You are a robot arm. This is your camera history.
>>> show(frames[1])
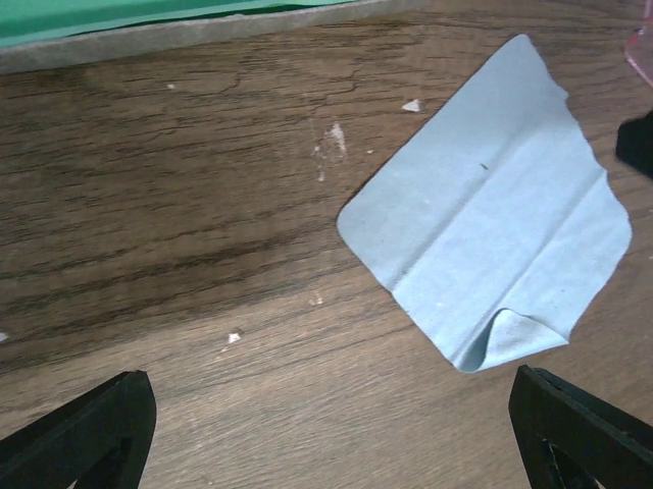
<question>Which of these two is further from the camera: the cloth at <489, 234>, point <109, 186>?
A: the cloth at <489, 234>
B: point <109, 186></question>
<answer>A: the cloth at <489, 234></answer>
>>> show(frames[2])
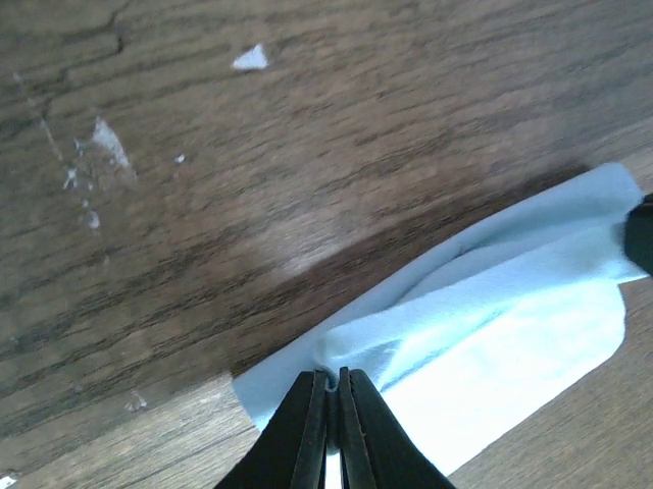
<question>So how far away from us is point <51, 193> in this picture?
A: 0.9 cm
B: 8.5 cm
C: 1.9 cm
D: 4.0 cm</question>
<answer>B: 8.5 cm</answer>
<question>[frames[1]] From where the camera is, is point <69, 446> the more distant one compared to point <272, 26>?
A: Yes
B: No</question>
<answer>B: No</answer>
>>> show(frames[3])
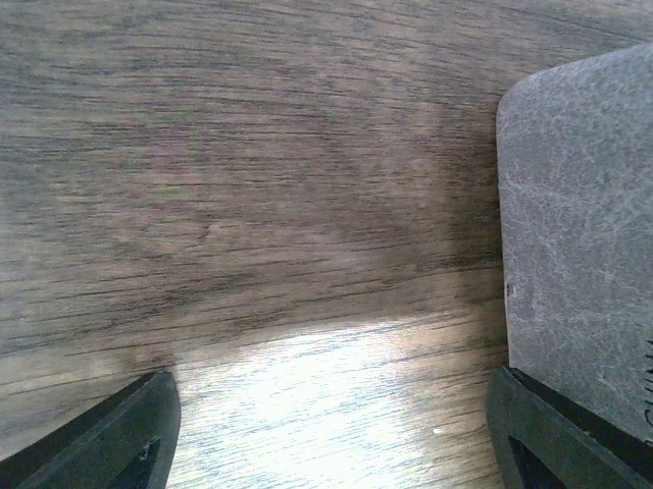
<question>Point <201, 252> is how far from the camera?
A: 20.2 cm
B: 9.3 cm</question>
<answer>B: 9.3 cm</answer>
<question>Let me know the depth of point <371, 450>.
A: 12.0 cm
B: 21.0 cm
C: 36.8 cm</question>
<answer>A: 12.0 cm</answer>
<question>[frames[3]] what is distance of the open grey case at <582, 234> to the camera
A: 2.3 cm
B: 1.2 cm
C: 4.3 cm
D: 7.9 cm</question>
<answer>D: 7.9 cm</answer>
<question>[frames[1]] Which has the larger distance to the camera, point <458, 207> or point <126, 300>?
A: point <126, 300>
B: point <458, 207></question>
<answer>B: point <458, 207></answer>
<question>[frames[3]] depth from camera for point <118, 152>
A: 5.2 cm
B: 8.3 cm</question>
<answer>B: 8.3 cm</answer>
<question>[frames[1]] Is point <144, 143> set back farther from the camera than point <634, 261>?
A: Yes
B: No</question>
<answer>B: No</answer>
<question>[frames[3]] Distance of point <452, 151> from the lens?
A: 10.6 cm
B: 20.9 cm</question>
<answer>A: 10.6 cm</answer>
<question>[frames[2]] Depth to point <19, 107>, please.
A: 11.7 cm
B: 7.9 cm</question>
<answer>B: 7.9 cm</answer>
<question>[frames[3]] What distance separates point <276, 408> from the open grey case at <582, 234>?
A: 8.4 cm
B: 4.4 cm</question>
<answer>A: 8.4 cm</answer>
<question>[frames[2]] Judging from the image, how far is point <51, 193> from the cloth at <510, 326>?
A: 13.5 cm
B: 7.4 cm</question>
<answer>A: 13.5 cm</answer>
